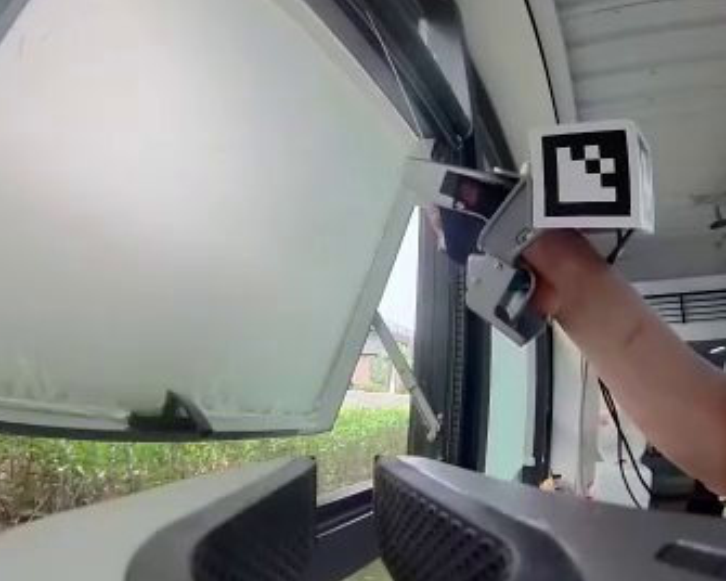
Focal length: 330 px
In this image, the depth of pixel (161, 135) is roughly 37.6 centimetres.
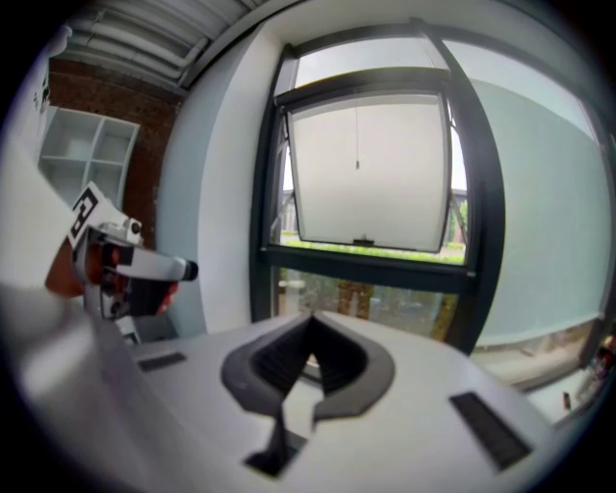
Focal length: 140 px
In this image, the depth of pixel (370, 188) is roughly 67.3 centimetres.
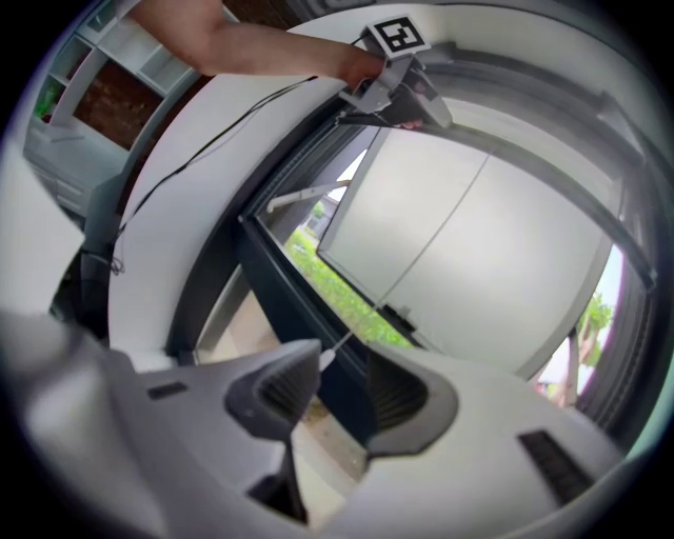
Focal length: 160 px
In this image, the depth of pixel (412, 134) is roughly 43.0 centimetres.
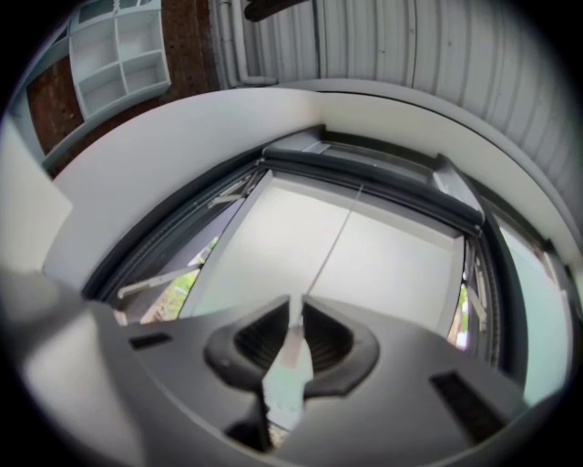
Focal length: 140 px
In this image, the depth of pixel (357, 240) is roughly 40.6 centimetres.
